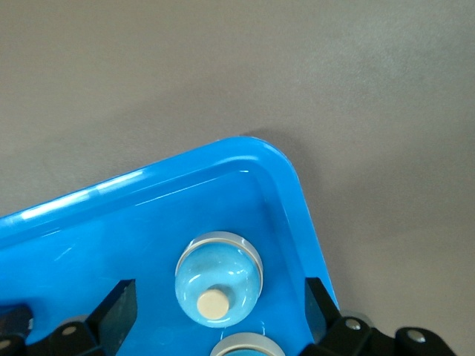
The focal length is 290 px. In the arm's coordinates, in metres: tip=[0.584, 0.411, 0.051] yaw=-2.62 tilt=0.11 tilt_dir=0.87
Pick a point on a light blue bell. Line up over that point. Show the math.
Light blue bell: pixel (220, 279)
Going straight down, the gripper lands at: (224, 268)
Error right in the picture ≈ -0.002 m
Error up in the picture ≈ -0.006 m
Picture right, in the arm's axes = (cos(yaw), sin(yaw)) = (cos(-2.62), sin(-2.62)) = (-0.867, -0.498)
Picture up, in the arm's axes = (-sin(yaw), cos(yaw)) = (0.498, -0.867)
Move = error right · picture right + error up · picture up = -0.002 · (-0.867, -0.498) + (-0.006) · (0.498, -0.867) = (-0.001, 0.006) m
Target = tip + move = (0.584, 0.411) + (-0.001, 0.006) = (0.583, 0.417) m
Distance to move = √((-0.001)² + 0.006²) = 0.006 m
Lined up before moving (within 0.02 m)? 0.006 < 0.02, so yes
